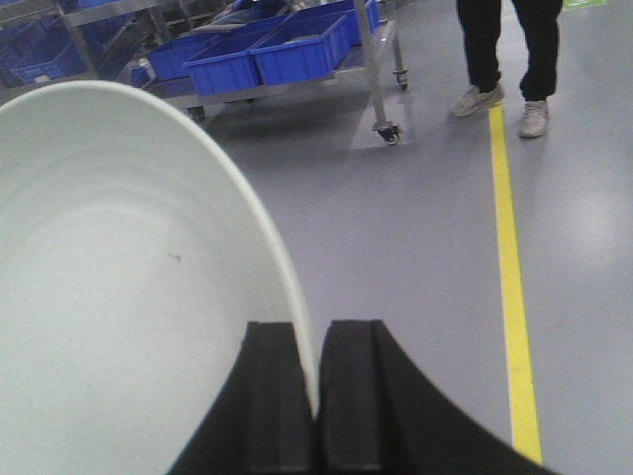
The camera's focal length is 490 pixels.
As seen in the photo, which lies farther from the camera: the spot at pixel column 475, row 96 or the plate at column 110, row 278?
Answer: spot at pixel column 475, row 96
What is the depth separation between the spot at pixel column 588, row 361 and the spot at pixel column 467, row 324, the farther of the two (metres)? No need to be exact. Leave out the unit.
Answer: 0.2
Who is nearer to the camera, the spot at pixel column 466, row 357 or the spot at pixel column 297, row 344?
Answer: spot at pixel column 297, row 344
How far back from the lens is the spot at pixel column 545, row 281 (metres)? No need to be exact. Leave out the unit.
Answer: 1.4
What's the distance to the spot at pixel column 278, row 262 from the camera position (metres)? No need to be exact. Leave out the unit.
Answer: 0.1
Let me check the distance from the spot at pixel column 466, row 357 to the plate at column 110, row 278. Measure in metres. No need to be exact. Leave out the unit.
Answer: 1.2
